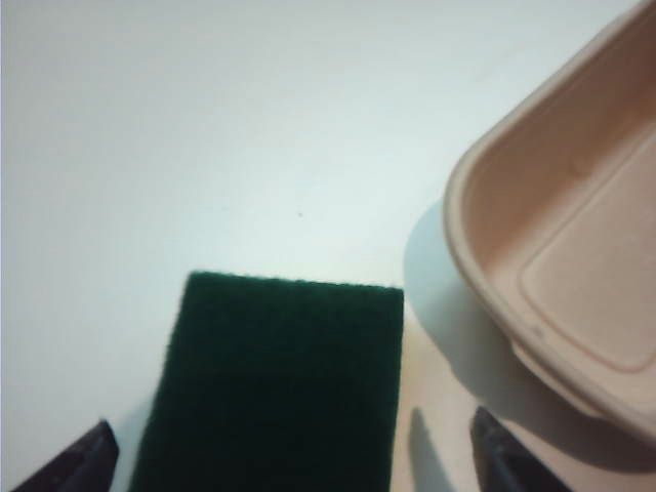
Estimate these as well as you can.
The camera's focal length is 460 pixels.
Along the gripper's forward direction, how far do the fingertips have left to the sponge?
3.0 cm

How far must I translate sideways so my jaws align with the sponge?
left by 0.8 cm

